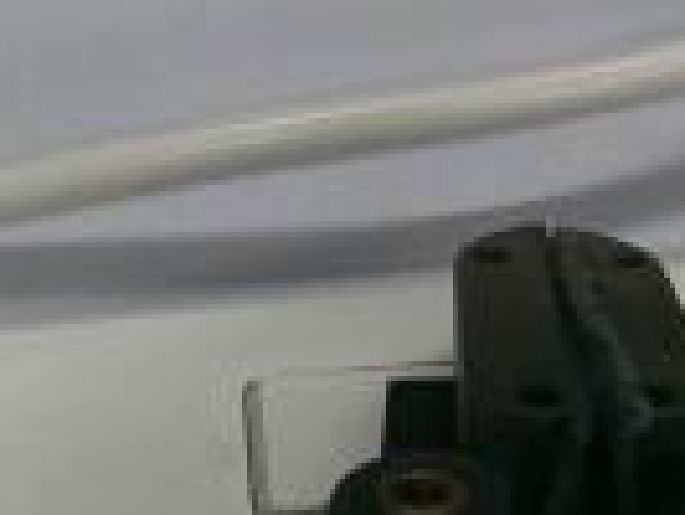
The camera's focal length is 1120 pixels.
ok so the spot at (383, 131) and the spot at (553, 48), which one is further away from the camera in this shot Answer: spot at (553, 48)
So how far away from us is the spot at (198, 7) in this picture? Answer in centimeters. Number only. Answer: 16.0
Find the depth of the spot at (507, 218). Answer in centimeters. Number only. Answer: 14.6
